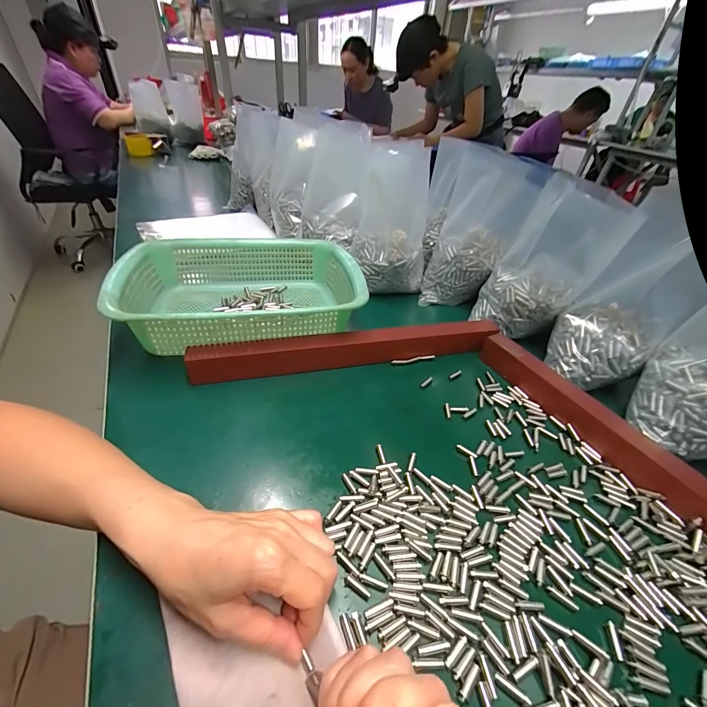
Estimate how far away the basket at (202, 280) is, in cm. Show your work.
Opposite edges: (98, 301), (367, 288)
True size ≈ 38.0 cm
Size in the image = √((367 − 98)² + (301 − 288)²) = 269 px
Focal length ≈ 330 px
Distance from the camera = focal length × true size ÷ size in the image = 330 × 38.0 ÷ 269 = 46.6 cm
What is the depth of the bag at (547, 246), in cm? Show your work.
Opposite edges: (603, 188), (509, 338)
True size ≈ 24.3 cm
Size in the image = √((603 − 509)² + (338 − 188)²) = 177 px
Distance from the camera = focal length × true size ÷ size in the image = 330 × 24.3 ÷ 177 = 45.3 cm
